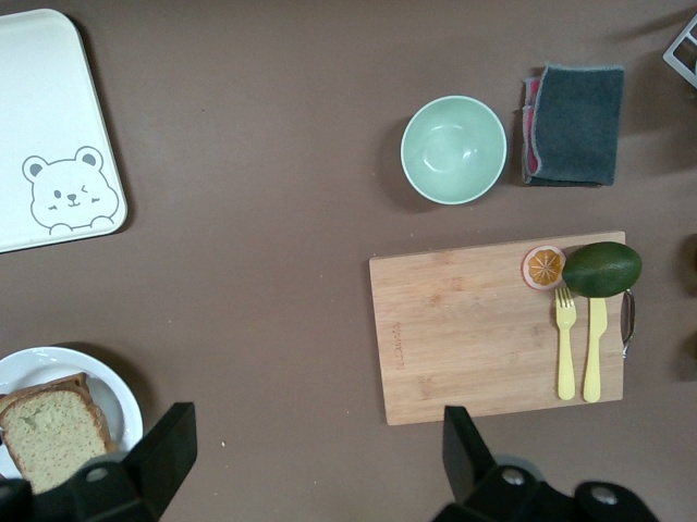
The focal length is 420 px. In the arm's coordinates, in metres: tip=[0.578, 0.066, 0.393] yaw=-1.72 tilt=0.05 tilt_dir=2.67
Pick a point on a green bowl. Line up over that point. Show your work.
Green bowl: at (452, 149)
Going straight down, the gripper lands at: (345, 257)
Gap right in the image ≈ 0.133 m
Gap up in the image ≈ 0.135 m
Image right, in the arm's axes = (cos(yaw), sin(yaw)) = (cos(-1.72), sin(-1.72)) = (-0.149, -0.989)
Image up, in the arm's axes = (-sin(yaw), cos(yaw)) = (0.989, -0.149)
Move = gap right * image right + gap up * image up = 0.133 * (-0.149, -0.989) + 0.135 * (0.989, -0.149) = (0.114, -0.152) m
Goal = tip + move = (0.578, 0.066) + (0.114, -0.152) = (0.692, -0.086) m
Length of the move = sqrt(0.114^2 + (-0.152)^2) = 0.190 m
Lined up before moving (within 0.02 m)? 0.190 >= 0.02, so no
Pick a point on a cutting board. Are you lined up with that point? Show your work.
Cutting board: at (468, 326)
Going straight down, the gripper lands at: (345, 257)
Gap right in the image ≈ 0.162 m
Gap up in the image ≈ -0.092 m
Image right, in the arm's axes = (cos(yaw), sin(yaw)) = (cos(-1.72), sin(-1.72)) = (-0.149, -0.989)
Image up, in the arm's axes = (-sin(yaw), cos(yaw)) = (0.989, -0.149)
Move = gap right * image right + gap up * image up = 0.162 * (-0.149, -0.989) + (-0.092) * (0.989, -0.149) = (-0.115, -0.147) m
Goal = tip + move = (0.578, 0.066) + (-0.115, -0.147) = (0.463, -0.081) m
Length of the move = sqrt((-0.115)^2 + (-0.147)^2) = 0.187 m
Lined up (within 0.02 m)? 0.187 >= 0.02, so no
